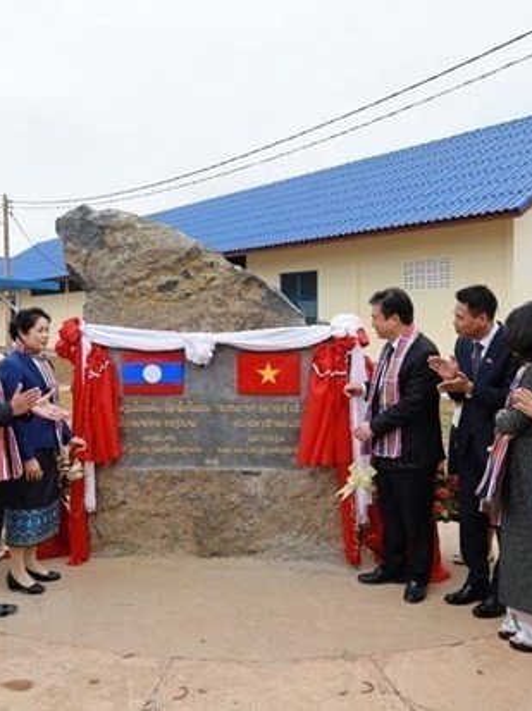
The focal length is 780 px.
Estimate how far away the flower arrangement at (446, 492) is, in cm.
461.7
